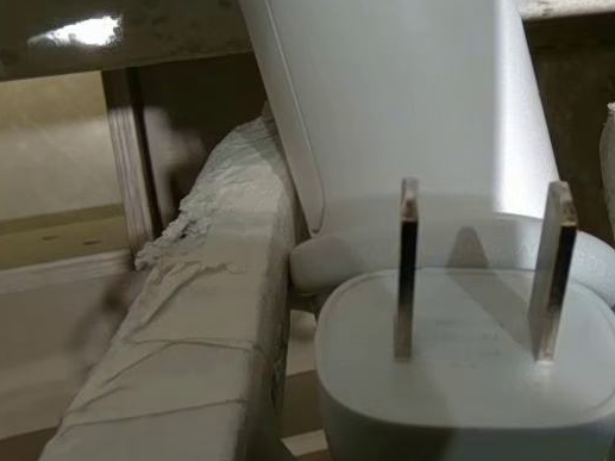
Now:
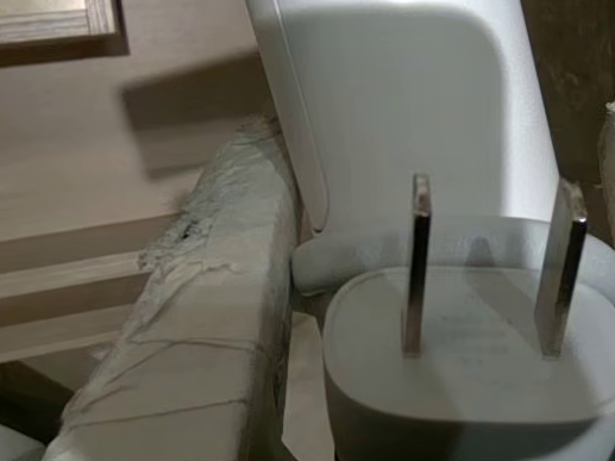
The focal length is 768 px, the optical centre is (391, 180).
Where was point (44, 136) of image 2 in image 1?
[87, 321]
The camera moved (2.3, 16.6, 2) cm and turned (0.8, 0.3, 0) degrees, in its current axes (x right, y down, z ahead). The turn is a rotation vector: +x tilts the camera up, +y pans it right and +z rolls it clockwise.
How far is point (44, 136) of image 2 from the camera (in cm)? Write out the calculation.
Match in image 1: (87, 321)
Lens distortion: small
Without the rotation = (87, 321) rotated by (-0.8, -0.3, 0) degrees = (82, 332)
Shift in y = 332 - 136 = 196 px
Pixels from centre = 332 - 180 = 152 px
Depth = (focal length * move down - pixels from centre * move ahead) / shift = (768 * 16.6 - 152 * 2) / 196 = (12748.8 - 304) / 196 = 12444.8 / 196 = 63.5 cm
